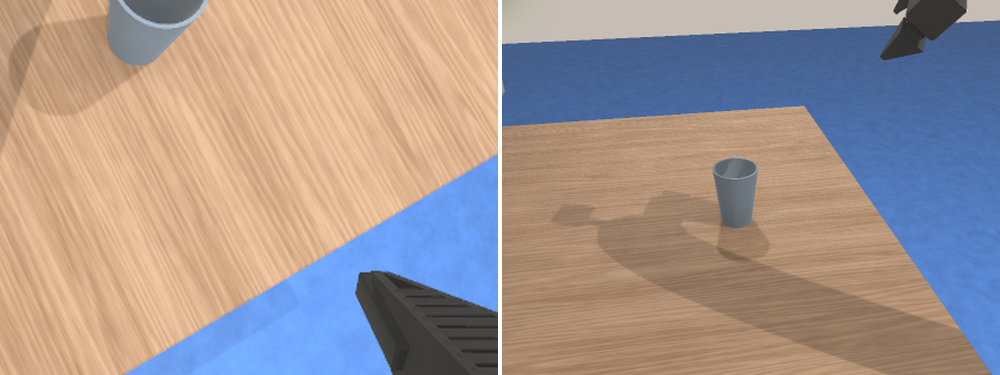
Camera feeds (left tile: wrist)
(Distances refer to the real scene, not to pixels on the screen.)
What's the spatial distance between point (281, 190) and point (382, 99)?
5.3 in

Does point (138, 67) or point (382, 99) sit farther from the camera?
Point (382, 99)

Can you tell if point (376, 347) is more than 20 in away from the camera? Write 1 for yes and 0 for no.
1

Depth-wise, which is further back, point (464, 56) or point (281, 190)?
Point (464, 56)

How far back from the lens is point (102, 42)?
17.7 in

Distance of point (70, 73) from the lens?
17.2 in

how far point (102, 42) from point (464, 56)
13.5 in

